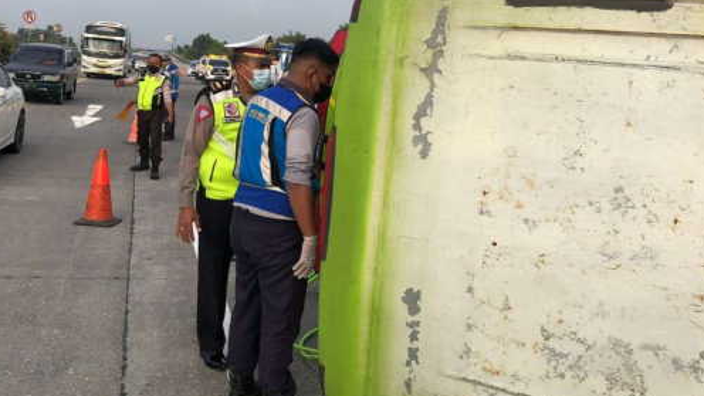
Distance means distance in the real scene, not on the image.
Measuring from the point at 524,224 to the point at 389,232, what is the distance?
428mm

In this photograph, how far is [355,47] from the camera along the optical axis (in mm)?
2554

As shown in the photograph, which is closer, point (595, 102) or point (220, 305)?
point (595, 102)

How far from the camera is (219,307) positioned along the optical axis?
450 centimetres

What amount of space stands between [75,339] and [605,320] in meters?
3.60

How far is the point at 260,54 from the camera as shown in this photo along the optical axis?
4.27 metres

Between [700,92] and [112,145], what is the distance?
43.0 feet

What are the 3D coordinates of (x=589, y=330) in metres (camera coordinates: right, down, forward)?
(0.65, 0.36, 2.19)

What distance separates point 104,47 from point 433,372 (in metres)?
40.5

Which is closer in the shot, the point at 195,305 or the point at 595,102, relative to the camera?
the point at 595,102

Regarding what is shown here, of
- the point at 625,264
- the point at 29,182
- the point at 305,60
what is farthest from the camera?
the point at 29,182

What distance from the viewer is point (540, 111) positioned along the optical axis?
221 centimetres

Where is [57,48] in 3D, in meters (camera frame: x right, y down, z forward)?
(-8.87, -4.49, 23.79)

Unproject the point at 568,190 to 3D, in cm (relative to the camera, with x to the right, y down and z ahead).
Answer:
(59, -2, 219)

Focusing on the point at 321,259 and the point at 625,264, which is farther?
the point at 321,259

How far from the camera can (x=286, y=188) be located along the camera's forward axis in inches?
138

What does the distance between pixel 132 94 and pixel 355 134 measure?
91.4 feet

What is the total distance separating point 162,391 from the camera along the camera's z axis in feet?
13.9

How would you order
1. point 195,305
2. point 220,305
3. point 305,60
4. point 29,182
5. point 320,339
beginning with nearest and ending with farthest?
point 320,339, point 305,60, point 220,305, point 195,305, point 29,182

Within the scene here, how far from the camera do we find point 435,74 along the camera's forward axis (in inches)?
93.1

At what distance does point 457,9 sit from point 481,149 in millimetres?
423

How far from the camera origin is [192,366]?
4.60 m

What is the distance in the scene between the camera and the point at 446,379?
94.9 inches
